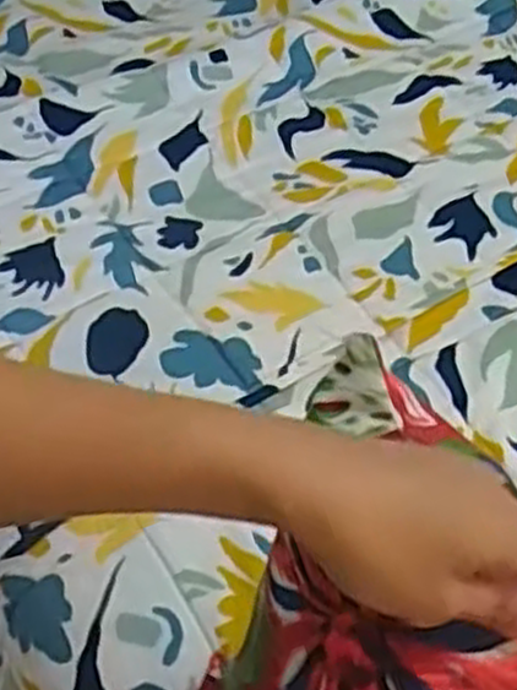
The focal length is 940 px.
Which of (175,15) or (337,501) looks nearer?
(337,501)

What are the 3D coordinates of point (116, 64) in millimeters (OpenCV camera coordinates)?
(-157, -312, 1015)

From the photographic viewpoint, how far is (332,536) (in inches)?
13.30

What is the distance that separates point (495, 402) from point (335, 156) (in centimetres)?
31.2

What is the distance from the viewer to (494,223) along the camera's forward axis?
3.033ft

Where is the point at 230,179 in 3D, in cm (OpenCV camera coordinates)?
(-2.8, -16.8, 93.6)

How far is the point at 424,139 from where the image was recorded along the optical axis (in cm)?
98.3

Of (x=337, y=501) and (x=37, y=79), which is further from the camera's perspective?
(x=37, y=79)

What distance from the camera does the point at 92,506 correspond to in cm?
34.8

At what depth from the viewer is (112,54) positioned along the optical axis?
102.7 centimetres

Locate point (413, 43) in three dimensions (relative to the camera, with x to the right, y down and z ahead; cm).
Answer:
(17.9, -34.8, 105.4)

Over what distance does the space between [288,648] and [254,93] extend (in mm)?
702

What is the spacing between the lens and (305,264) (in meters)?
0.88

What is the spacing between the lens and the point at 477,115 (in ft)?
3.30

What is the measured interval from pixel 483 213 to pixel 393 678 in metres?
0.63

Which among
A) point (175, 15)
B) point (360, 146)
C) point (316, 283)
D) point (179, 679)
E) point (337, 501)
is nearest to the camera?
point (337, 501)

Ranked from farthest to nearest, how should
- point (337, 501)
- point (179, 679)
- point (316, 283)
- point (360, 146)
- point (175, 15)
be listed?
point (175, 15), point (360, 146), point (316, 283), point (179, 679), point (337, 501)

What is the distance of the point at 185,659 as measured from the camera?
68.6cm

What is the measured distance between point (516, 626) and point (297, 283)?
52.7cm

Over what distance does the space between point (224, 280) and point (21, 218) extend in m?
0.20

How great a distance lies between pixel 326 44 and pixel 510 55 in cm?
21.4

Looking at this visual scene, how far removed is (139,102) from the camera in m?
0.97
